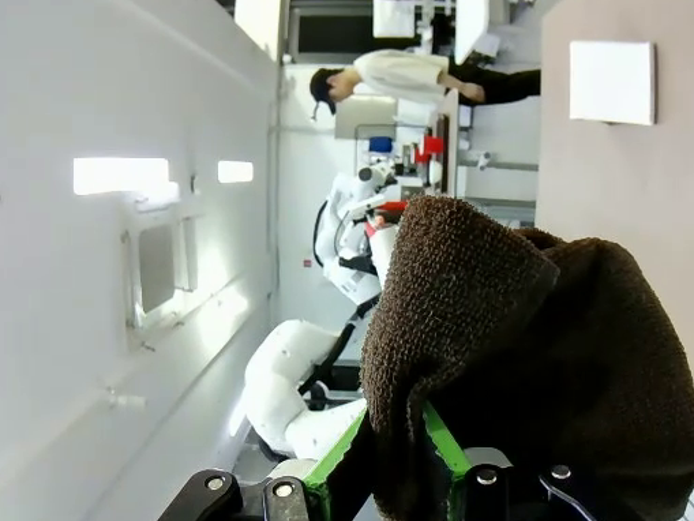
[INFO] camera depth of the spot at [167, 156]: 122.0in
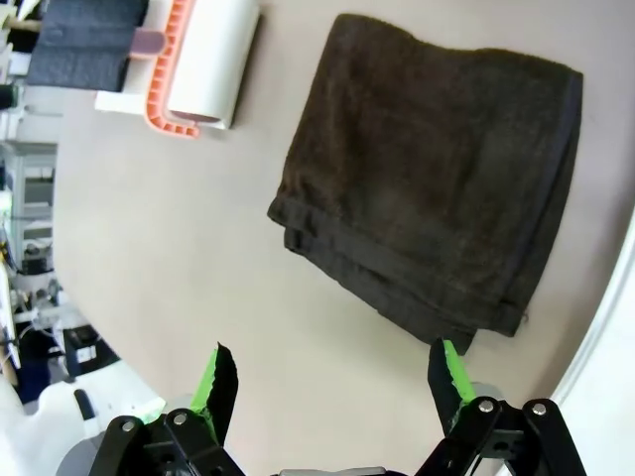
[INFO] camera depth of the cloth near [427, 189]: 7.8in
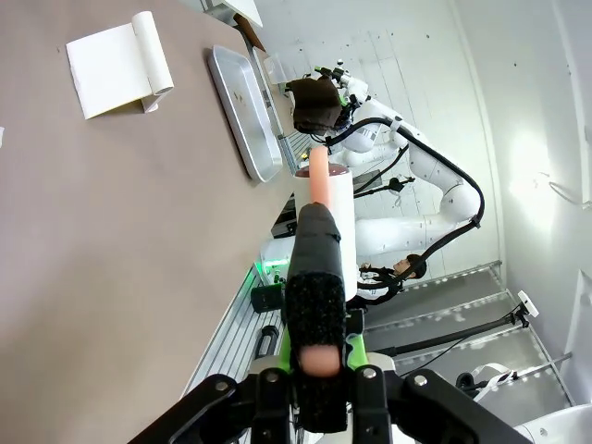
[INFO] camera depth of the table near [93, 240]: 11.8in
